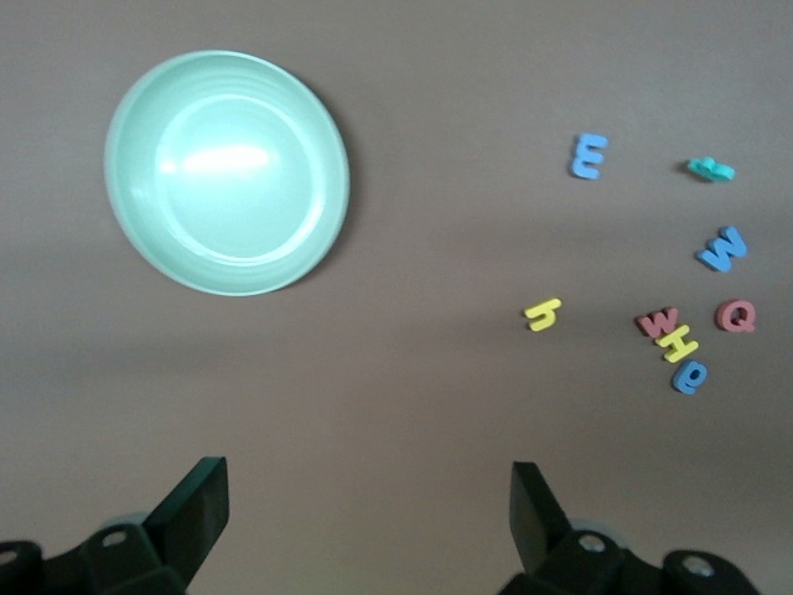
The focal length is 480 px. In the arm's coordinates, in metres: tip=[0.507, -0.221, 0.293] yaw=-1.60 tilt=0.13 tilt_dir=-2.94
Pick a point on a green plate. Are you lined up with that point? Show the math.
Green plate: at (227, 172)
Spot straight below the gripper: (379, 301)
Gap right in the image ≈ -0.130 m
Gap up in the image ≈ 0.120 m
Image right, in the arm's axes = (cos(yaw), sin(yaw)) = (cos(-1.60), sin(-1.60)) = (-0.029, -1.000)
Image up, in the arm's axes = (-sin(yaw), cos(yaw)) = (1.000, -0.029)
Move = gap right × image right + gap up × image up = -0.130 × (-0.029, -1.000) + 0.120 × (1.000, -0.029) = (0.124, 0.127) m
New position = tip + move = (0.507, -0.221) + (0.124, 0.127) = (0.631, -0.094) m
Distance to move = √(0.124² + 0.127²) = 0.177 m
Lined up (within 0.02 m)? 0.177 ≥ 0.02, so no
